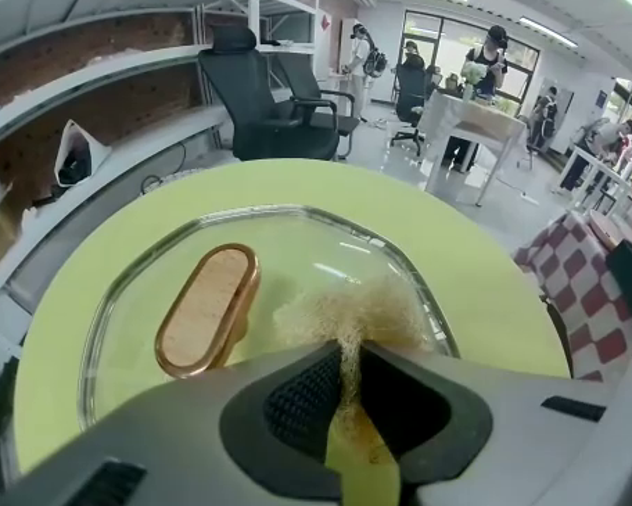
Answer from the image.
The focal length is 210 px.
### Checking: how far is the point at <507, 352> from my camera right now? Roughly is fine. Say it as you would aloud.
thirteen centimetres

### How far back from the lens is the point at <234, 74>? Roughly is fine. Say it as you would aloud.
ninety-five centimetres

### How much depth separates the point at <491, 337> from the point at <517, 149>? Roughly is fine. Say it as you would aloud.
ninety-two centimetres

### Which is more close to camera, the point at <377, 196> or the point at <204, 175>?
the point at <377, 196>

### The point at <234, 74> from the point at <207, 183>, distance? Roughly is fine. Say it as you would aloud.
one hundred fourteen centimetres

